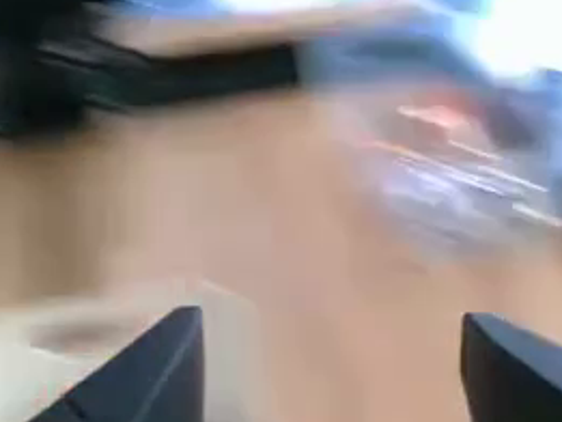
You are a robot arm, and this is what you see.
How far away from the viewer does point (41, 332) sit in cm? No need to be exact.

About 32 centimetres

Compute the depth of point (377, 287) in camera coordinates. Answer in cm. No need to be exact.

About 44 centimetres

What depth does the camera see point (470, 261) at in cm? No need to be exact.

About 45 centimetres

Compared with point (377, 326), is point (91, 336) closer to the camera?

Yes

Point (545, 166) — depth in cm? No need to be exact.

About 52 centimetres

